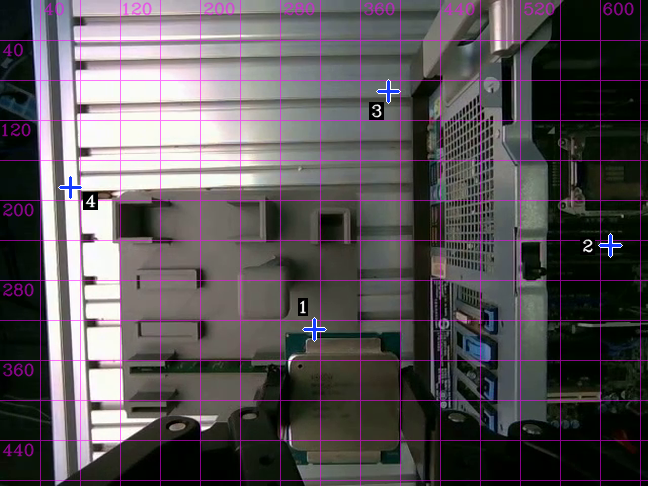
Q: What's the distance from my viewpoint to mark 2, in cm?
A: 35.6
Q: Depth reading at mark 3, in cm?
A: 36.7
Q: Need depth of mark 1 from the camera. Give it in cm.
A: 36.9
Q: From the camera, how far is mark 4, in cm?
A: 36.9
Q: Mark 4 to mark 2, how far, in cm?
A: 49.5
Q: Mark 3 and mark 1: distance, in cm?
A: 22.9
